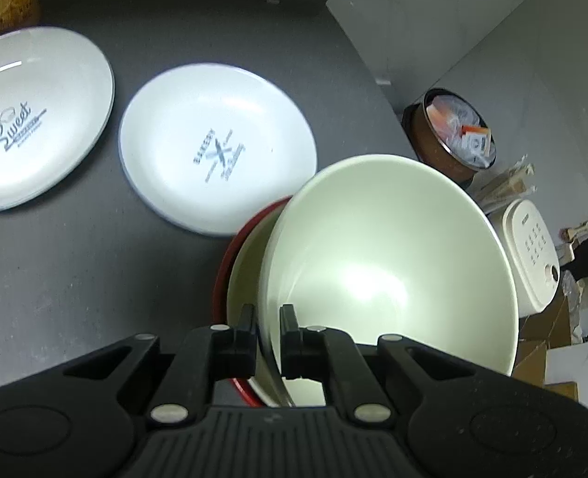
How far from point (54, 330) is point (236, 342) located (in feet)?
0.616

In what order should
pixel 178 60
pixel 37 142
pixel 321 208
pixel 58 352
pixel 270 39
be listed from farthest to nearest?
pixel 270 39 → pixel 178 60 → pixel 37 142 → pixel 58 352 → pixel 321 208

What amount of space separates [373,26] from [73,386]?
730 millimetres

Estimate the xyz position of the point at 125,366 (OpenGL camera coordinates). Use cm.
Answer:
(-4.0, -3.1, -7.2)

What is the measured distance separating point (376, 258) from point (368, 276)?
0.040 feet

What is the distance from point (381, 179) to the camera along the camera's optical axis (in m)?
0.178

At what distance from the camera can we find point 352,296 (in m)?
0.206

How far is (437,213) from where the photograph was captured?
18.6 cm

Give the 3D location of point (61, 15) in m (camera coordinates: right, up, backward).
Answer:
(-0.269, 0.263, -0.271)

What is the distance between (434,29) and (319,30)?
0.401 meters

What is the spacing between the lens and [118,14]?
30.4 centimetres

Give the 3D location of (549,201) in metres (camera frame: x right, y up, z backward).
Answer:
(0.661, 0.089, -0.708)

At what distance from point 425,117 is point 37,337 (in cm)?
76.6

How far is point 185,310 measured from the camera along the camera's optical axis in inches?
9.82

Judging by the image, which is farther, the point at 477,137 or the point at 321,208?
the point at 477,137

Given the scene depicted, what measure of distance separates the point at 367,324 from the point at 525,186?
26.49 inches

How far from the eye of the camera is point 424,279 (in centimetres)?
20.4

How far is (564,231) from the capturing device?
0.677m

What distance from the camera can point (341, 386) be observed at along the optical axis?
71mm

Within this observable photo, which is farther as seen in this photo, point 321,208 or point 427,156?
point 427,156

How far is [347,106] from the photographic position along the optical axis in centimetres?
39.6

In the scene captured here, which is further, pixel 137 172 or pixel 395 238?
pixel 137 172

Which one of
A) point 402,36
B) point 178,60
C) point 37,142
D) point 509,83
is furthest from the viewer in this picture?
point 509,83
